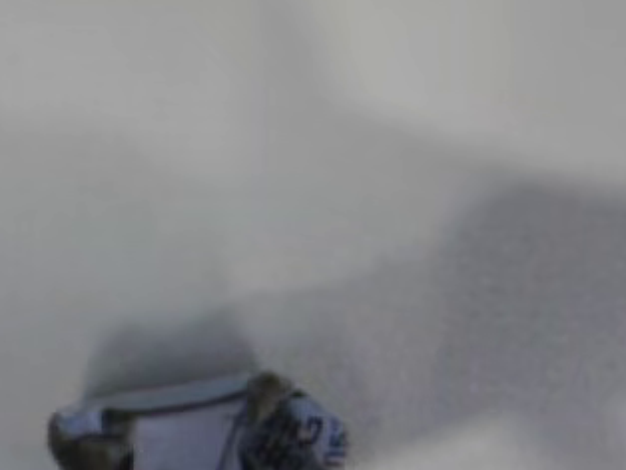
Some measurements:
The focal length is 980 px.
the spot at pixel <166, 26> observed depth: 12 cm.
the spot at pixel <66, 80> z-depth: 12 cm.
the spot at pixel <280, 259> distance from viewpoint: 13 cm.
